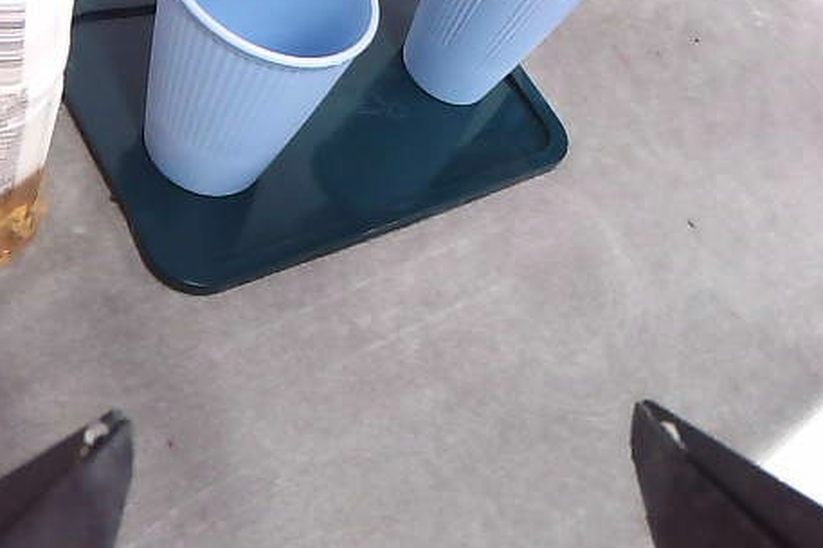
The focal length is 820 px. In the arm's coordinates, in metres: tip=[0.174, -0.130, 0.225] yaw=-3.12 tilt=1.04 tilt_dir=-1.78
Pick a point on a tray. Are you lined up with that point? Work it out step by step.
Tray: at (388, 190)
Spot straight below the gripper: below the picture
Error right in the picture ≈ 0.075 m
Error up in the picture ≈ 0.219 m
Picture right, in the arm's axes = (cos(yaw), sin(yaw)) = (cos(-3.12), sin(-3.12)) = (-1.000, -0.022)
Picture up, in the arm's axes = (-sin(yaw), cos(yaw)) = (0.022, -1.000)
Move = error right × picture right + error up × picture up = 0.075 × (-1.000, -0.022) + 0.219 × (0.022, -1.000) = (-0.070, -0.221) m
New position = tip + move = (0.174, -0.130) + (-0.070, -0.221) = (0.104, -0.351) m
Length of the move = √((-0.070)² + (-0.221)²) = 0.232 m
Lined up (within 0.02 m)? 0.232 ≥ 0.02, so no
